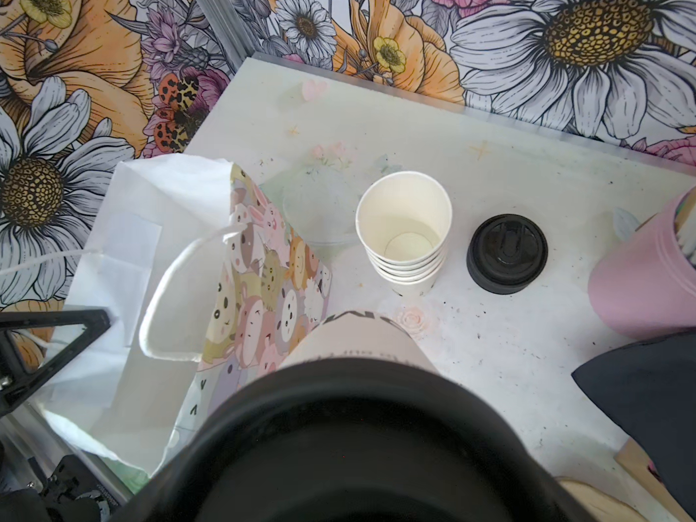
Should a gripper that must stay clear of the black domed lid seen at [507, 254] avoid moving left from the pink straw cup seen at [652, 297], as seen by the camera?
Yes.

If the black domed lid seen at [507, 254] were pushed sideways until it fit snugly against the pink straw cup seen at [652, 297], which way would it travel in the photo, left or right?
Right.

